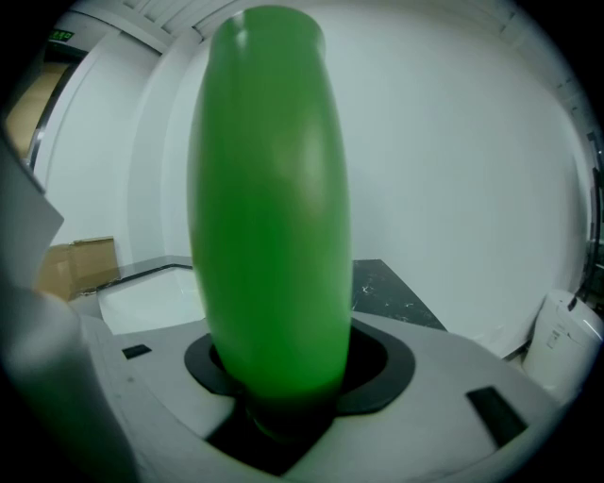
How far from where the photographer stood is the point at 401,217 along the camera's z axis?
33.8 centimetres

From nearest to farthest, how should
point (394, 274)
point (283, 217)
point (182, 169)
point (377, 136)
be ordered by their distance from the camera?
point (283, 217) → point (394, 274) → point (377, 136) → point (182, 169)

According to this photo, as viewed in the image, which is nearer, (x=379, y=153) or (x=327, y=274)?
(x=327, y=274)

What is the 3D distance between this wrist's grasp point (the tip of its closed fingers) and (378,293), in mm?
157

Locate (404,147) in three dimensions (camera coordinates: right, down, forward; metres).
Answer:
(0.298, -0.263, 0.308)

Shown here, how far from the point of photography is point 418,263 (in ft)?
1.107

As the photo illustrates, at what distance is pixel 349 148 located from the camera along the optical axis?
1.151 ft

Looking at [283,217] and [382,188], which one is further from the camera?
[382,188]

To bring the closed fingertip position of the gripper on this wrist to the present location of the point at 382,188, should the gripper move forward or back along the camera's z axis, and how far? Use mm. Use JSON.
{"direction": "forward", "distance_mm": 236}

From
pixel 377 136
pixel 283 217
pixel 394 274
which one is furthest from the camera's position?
pixel 377 136

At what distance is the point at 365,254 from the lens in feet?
1.232

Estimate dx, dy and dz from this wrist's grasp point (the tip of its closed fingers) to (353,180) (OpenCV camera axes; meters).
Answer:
(0.155, -0.217, 0.255)

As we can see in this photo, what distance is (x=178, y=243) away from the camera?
576 mm

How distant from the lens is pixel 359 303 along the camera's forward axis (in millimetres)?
178

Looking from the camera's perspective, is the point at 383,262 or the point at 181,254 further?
the point at 181,254

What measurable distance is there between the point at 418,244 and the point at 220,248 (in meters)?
0.463

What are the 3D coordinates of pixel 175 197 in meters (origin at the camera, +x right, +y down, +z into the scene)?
(-0.607, -0.208, 0.550)

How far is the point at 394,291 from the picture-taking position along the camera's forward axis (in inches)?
7.60

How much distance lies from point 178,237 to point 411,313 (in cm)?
84.7

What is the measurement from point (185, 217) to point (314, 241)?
732 millimetres

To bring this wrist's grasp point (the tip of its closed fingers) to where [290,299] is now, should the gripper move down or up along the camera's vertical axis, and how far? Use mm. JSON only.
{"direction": "up", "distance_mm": 36}

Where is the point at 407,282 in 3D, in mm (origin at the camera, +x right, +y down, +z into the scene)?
(318, 125, 353)

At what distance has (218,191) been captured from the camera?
0.038 m

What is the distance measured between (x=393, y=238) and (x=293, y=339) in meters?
0.407

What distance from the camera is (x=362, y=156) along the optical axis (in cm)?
34.5

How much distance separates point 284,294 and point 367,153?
0.442m

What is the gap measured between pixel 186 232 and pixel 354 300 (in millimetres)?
708
